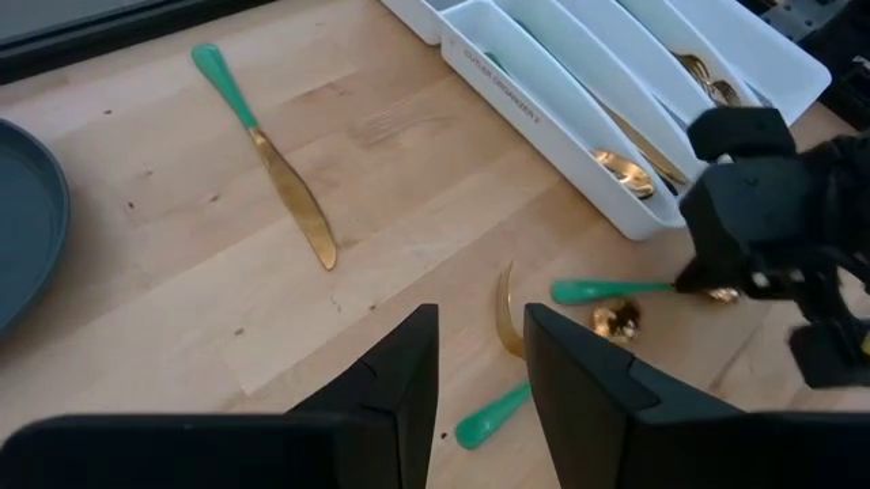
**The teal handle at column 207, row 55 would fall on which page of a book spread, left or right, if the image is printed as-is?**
left

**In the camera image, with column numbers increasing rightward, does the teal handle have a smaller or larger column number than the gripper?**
smaller

